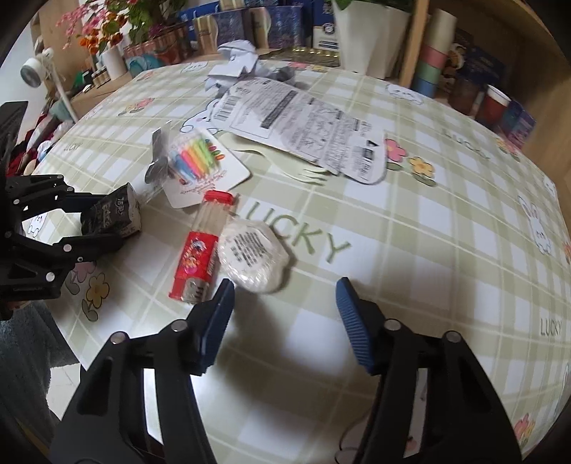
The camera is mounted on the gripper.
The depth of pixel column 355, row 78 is 30.7 cm.
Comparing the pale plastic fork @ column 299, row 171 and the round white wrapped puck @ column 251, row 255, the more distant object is the pale plastic fork.
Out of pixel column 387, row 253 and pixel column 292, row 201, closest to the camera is pixel column 387, row 253.
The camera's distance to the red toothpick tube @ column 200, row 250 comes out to 13.1 cm.
